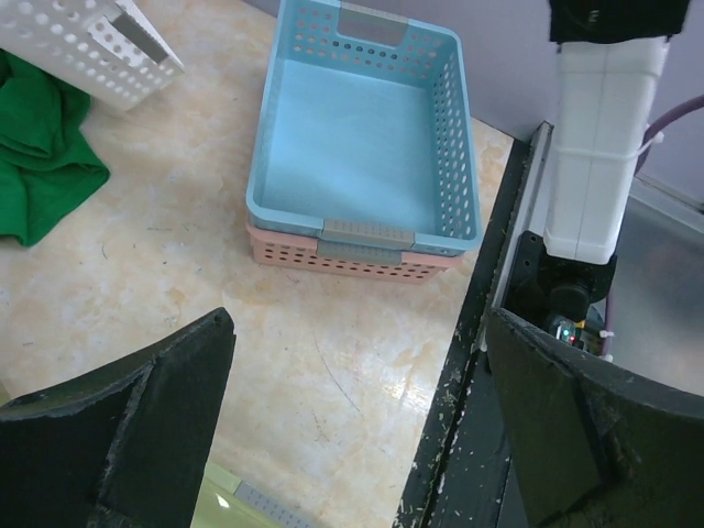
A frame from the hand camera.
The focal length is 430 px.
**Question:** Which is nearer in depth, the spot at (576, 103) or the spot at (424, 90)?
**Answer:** The spot at (576, 103).

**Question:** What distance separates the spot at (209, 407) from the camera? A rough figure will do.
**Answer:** Approx. 5 inches.

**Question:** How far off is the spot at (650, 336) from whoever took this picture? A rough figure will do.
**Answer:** Approx. 21 inches.

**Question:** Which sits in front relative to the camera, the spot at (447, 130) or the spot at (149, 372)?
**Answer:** The spot at (149, 372).

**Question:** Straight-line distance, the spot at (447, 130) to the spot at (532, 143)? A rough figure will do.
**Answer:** Approx. 9 inches.

